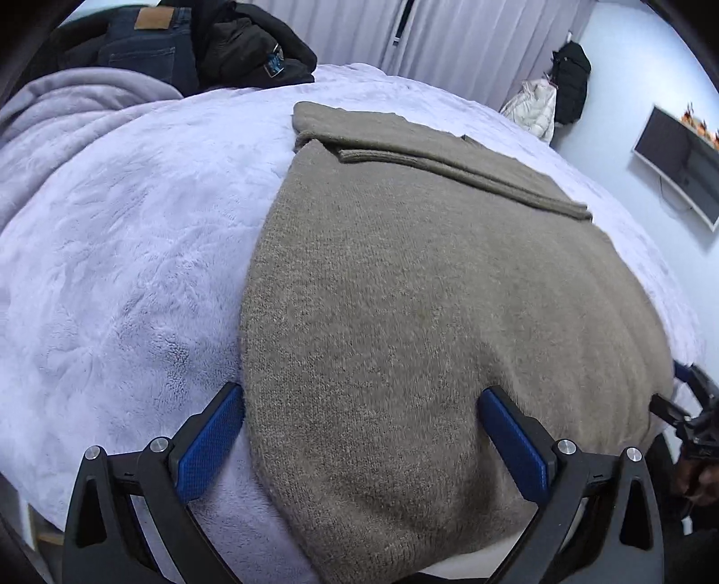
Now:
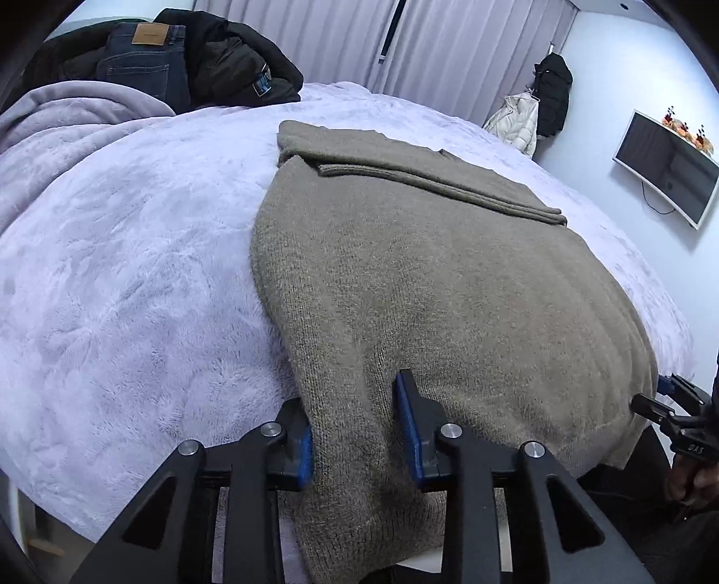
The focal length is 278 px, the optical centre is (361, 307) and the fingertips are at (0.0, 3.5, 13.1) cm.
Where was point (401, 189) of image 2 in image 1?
[429, 179]
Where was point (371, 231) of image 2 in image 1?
[402, 229]
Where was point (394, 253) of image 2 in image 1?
[428, 254]
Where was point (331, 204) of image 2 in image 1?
[355, 195]
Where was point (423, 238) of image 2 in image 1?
[459, 240]
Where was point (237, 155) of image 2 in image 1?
[249, 139]
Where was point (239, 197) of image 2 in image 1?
[252, 186]
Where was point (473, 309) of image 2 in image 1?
[514, 323]
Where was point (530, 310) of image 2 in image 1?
[567, 323]
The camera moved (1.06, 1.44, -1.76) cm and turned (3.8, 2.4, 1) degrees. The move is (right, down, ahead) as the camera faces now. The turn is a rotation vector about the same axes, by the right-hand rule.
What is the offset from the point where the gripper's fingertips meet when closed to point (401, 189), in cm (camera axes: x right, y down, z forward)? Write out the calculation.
Same point in image 1: (429, 179)
Lens distortion: too large to triangulate
Depth by eye: about 24.1 cm
Right of the camera: about 3.7 cm
Down from the camera: about -10.9 cm
Offset = (right, down, depth) - fingertips = (3.7, -10.9, 24.1) - (0.0, 3.5, 13.1) = (3.7, -14.4, 11.0) cm
Between the fingers? no
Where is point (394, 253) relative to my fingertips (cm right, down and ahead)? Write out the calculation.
Same point in image 1: (428, 254)
Lens distortion: too large to triangulate
Depth by eye: about 15.7 cm
Right of the camera = (x - centre x) * depth / focal length = (394 - 361) * 15.7 / 278 = 1.9 cm
Down from the camera = (y - centre y) * depth / focal length = (253 - 307) * 15.7 / 278 = -3.0 cm
Offset = (right, down, depth) - fingertips = (1.9, -3.0, 15.7) - (0.0, 3.5, 13.1) = (1.9, -6.5, 2.6) cm
Between the fingers? no
